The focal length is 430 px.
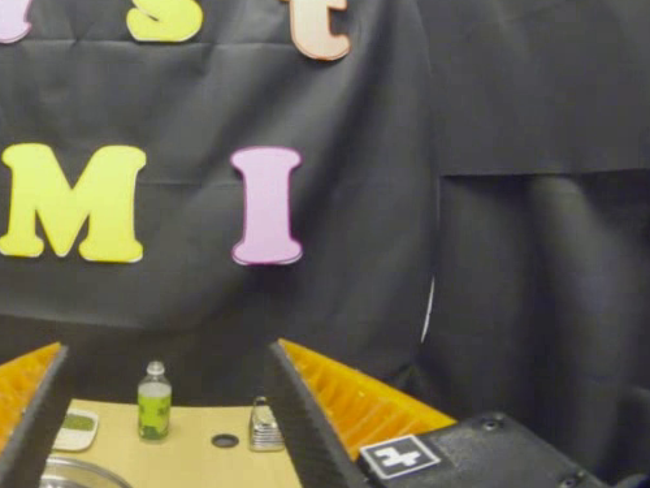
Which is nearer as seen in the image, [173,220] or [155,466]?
[155,466]

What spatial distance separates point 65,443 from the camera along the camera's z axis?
1.915 ft

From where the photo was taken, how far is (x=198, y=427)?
2.538 ft

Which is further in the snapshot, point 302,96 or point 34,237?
point 302,96

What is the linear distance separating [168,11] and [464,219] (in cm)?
97.2

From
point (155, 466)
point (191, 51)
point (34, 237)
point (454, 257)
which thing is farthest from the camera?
point (454, 257)

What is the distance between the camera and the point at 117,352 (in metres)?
0.875

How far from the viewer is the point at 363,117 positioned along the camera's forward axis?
1.054 meters

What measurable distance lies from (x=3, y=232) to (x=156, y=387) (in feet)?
1.850

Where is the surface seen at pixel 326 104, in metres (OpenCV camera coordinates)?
(0.021, -0.388, 0.999)

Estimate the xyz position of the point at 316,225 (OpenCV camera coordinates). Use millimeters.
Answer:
(-20, -50, 1025)

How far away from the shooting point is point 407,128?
108.0 cm

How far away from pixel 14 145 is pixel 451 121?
44.16 inches

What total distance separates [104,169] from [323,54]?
2.184 feet

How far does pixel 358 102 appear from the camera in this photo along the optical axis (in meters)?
1.026

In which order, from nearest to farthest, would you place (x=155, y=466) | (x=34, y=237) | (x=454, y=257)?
(x=155, y=466), (x=34, y=237), (x=454, y=257)

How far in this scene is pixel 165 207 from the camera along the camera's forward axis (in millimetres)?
893

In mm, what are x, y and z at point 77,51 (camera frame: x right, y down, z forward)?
(-582, -546, 785)

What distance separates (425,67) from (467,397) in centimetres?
98.0

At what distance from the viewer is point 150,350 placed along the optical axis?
35.64 inches

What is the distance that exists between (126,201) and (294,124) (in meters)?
0.462

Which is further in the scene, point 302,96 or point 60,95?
point 302,96

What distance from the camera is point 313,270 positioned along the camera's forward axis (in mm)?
1031
